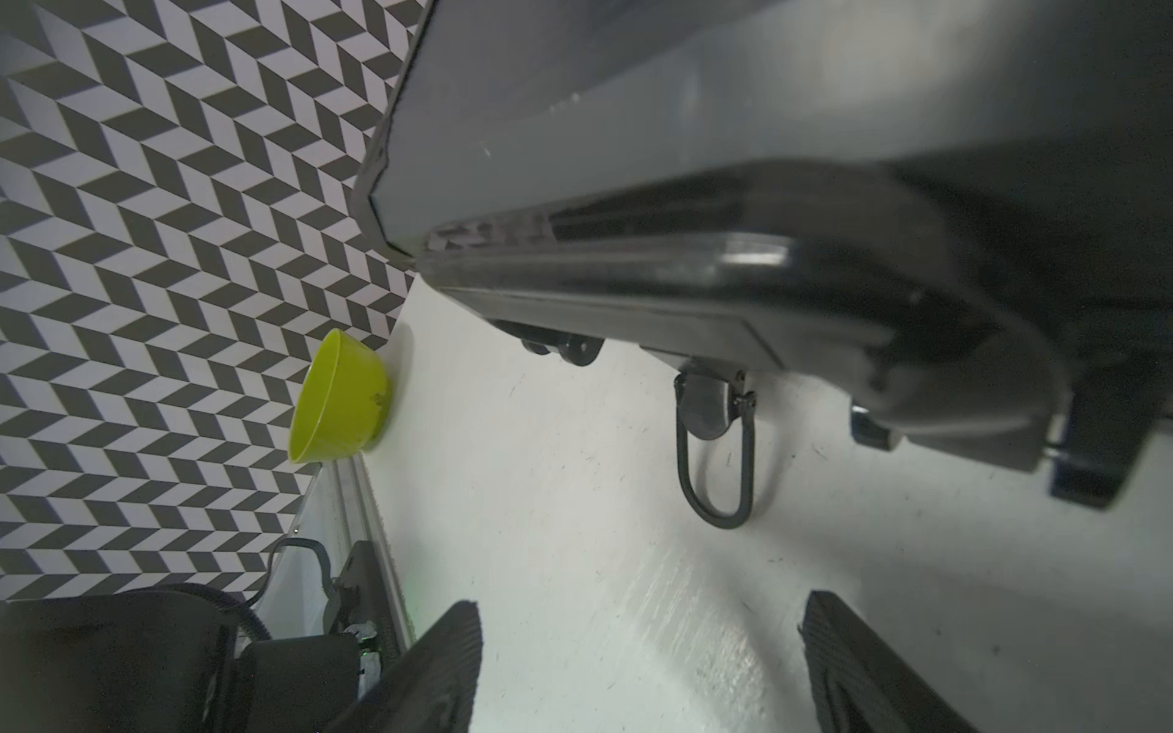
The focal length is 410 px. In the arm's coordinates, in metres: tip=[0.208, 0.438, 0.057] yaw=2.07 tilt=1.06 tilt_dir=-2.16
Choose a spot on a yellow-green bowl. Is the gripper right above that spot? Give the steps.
Yellow-green bowl: at (344, 398)
Going straight down, the gripper lands at: (718, 605)
Error right in the image ~ -0.297 m
Error up in the image ~ 0.129 m
Image right, in the arm's axes = (cos(yaw), sin(yaw)) = (cos(2.07), sin(2.07)) = (-0.479, 0.878)
Image up, in the arm's axes = (-sin(yaw), cos(yaw)) = (-0.878, -0.479)
Move = error right * image right + error up * image up = -0.297 * (-0.479, 0.878) + 0.129 * (-0.878, -0.479) = (0.029, -0.323) m
Goal = tip + move = (0.208, 0.438) + (0.029, -0.323) = (0.237, 0.115) m
Distance to move = sqrt(0.029**2 + (-0.323)**2) = 0.324 m
Lined up (within 0.02 m)? 0.324 >= 0.02, so no
